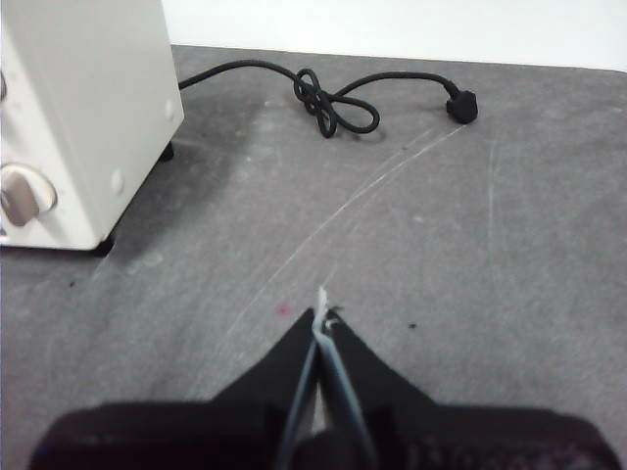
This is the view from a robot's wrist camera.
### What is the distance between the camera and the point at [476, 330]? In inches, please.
From the lens, the point at [476, 330] is about 11.6 in away.

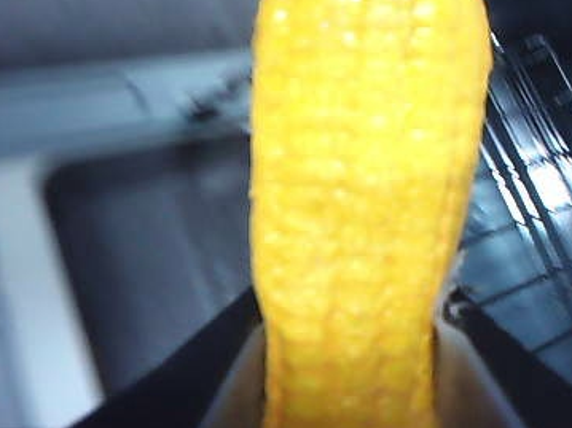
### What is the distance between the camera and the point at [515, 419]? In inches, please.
From the lens, the point at [515, 419] is about 3.6 in away.

